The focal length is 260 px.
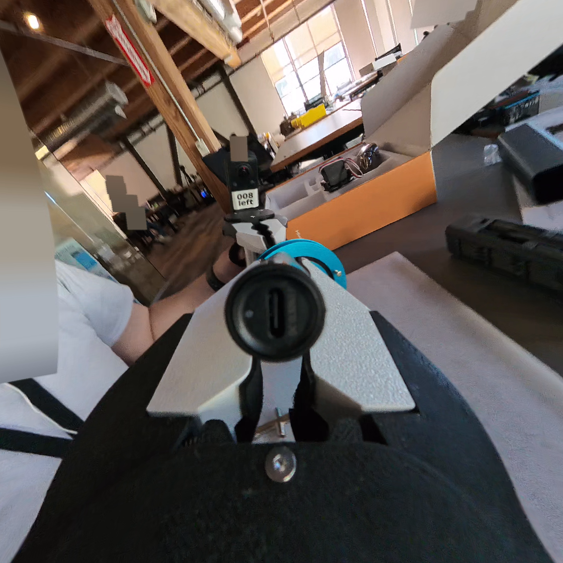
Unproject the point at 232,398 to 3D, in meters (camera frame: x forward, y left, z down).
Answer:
(0.068, 0.013, 0.031)

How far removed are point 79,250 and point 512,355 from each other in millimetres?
3229

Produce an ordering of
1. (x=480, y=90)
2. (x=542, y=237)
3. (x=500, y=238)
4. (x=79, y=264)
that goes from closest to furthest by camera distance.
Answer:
(x=542, y=237), (x=500, y=238), (x=480, y=90), (x=79, y=264)

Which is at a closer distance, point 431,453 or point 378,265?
point 431,453

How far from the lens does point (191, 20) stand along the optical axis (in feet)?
13.192

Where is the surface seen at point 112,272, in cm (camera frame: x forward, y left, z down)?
(283.5, 182.6, -8.4)

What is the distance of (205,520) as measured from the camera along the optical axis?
43 mm

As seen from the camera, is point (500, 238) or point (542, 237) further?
point (500, 238)

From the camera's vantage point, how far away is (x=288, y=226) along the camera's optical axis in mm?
434

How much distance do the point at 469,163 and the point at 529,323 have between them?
0.401 m

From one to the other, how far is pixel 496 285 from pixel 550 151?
196 mm

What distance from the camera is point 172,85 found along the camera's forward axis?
2.248 m

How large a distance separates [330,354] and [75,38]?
17.812 ft

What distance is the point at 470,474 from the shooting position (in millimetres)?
51

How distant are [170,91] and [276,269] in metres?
2.905

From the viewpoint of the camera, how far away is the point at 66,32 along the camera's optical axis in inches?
134.86

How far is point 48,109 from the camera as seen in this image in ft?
15.325

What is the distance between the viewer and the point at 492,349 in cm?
20.2

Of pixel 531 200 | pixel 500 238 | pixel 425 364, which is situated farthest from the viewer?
pixel 531 200

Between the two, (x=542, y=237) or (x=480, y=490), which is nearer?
(x=480, y=490)

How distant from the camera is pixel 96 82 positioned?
177.60 inches

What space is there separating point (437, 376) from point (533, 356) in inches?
7.22

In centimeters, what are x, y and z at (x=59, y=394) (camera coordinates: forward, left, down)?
(26.5, 22.5, 11.5)
